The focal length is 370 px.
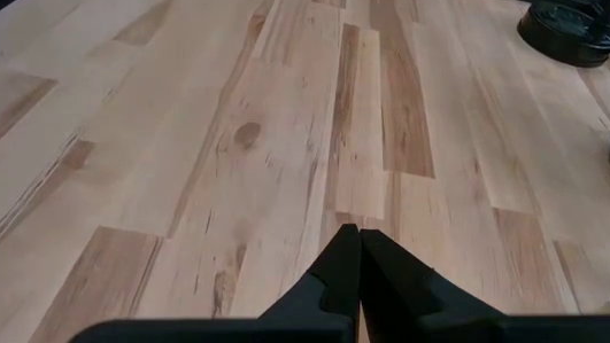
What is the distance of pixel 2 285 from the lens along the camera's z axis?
0.197 meters

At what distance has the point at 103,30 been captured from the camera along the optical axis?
14.18 inches

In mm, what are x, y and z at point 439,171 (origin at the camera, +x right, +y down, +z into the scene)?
(109, 0, 298)

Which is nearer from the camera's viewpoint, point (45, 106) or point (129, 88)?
point (45, 106)

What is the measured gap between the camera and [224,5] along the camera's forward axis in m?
0.427

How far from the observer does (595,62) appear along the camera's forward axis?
466mm

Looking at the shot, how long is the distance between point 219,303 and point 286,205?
0.077m

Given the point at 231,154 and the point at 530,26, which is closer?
the point at 231,154

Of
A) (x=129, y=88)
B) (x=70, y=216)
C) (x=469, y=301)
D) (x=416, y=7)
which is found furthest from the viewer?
(x=416, y=7)

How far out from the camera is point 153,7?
1.316ft

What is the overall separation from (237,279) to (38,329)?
0.314ft

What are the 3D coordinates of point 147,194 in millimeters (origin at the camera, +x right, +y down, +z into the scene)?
(-100, 15, 246)

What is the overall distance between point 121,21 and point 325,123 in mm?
230

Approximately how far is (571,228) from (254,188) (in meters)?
0.245

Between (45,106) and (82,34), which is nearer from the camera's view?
(45,106)

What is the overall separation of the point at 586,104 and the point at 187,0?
0.464m

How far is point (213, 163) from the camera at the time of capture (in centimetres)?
27.0

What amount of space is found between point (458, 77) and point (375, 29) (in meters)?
0.117

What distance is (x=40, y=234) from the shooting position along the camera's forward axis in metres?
0.218

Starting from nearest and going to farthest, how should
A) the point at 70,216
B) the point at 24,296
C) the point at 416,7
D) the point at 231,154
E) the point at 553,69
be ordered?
the point at 24,296, the point at 70,216, the point at 231,154, the point at 553,69, the point at 416,7

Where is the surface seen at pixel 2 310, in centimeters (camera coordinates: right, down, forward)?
(-14.7, 6.8, 18.9)

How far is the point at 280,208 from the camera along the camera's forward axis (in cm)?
25.3

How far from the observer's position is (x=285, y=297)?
0.065 m
